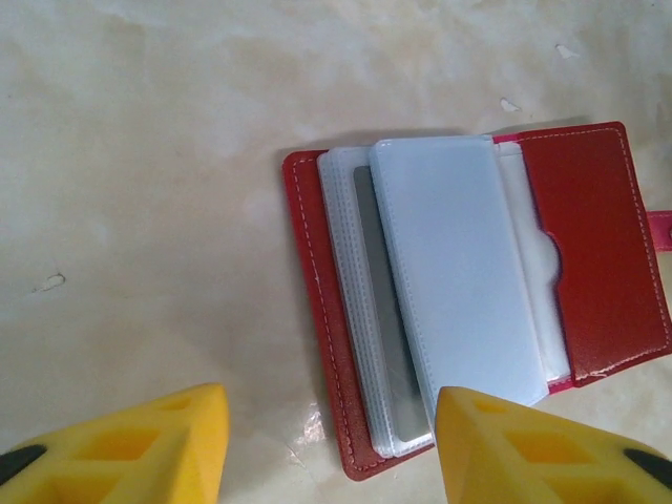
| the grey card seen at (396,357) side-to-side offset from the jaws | 2.0cm right |
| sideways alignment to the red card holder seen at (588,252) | 10.5cm right |
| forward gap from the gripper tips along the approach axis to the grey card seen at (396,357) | 3.5cm |
